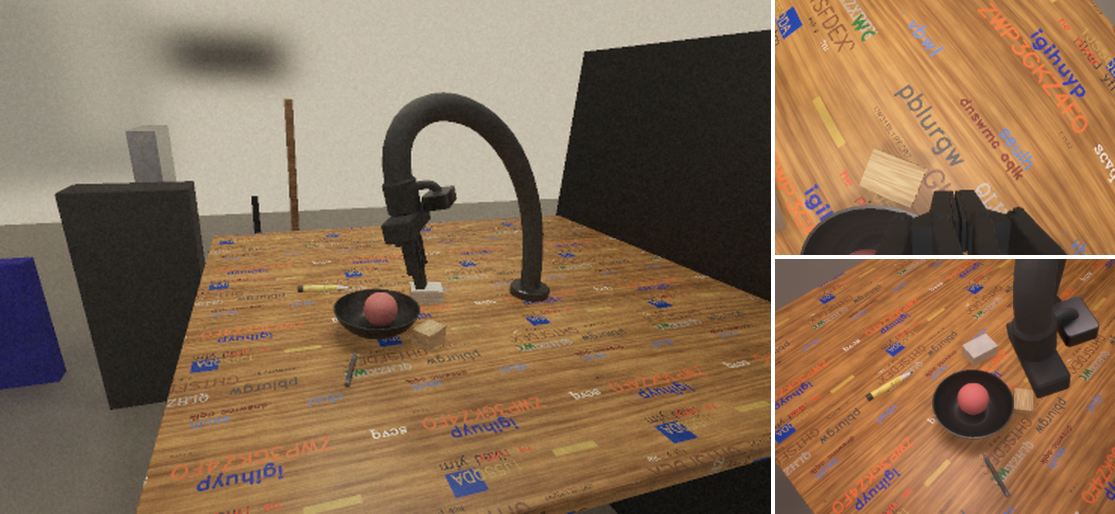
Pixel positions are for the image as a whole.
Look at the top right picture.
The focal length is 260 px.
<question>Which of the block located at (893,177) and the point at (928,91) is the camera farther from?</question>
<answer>the point at (928,91)</answer>
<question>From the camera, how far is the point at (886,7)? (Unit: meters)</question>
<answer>0.294 meters</answer>
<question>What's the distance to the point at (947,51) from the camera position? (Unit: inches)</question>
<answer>11.3 inches</answer>
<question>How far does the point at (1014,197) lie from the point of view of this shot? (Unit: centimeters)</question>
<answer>26.5 centimeters</answer>
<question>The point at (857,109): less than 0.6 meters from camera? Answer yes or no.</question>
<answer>yes</answer>
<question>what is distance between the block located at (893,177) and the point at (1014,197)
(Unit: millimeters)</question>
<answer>129 millimeters</answer>
